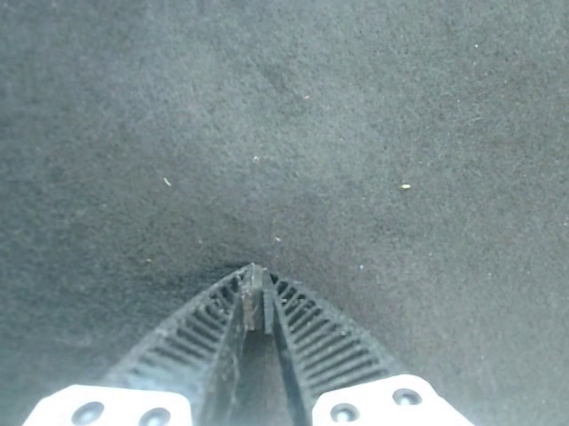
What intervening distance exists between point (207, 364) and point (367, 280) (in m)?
0.06

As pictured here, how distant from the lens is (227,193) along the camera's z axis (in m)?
0.12

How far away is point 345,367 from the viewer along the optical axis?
93mm

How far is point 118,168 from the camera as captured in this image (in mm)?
127

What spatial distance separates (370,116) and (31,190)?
4.20 inches

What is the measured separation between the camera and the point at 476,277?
0.435 feet

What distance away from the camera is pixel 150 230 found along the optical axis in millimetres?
123

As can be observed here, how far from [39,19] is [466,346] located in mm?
167

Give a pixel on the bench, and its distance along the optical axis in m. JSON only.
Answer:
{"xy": [356, 106], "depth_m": 0.133}

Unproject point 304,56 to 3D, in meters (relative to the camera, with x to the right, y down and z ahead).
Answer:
(0.008, -0.049, 0.132)

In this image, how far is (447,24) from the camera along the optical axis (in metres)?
0.14

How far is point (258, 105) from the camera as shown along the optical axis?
0.13m

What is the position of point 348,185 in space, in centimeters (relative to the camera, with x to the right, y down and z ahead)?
(2.2, -0.7, 13.0)

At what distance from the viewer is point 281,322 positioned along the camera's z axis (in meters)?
0.11

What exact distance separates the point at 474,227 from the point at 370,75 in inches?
2.40
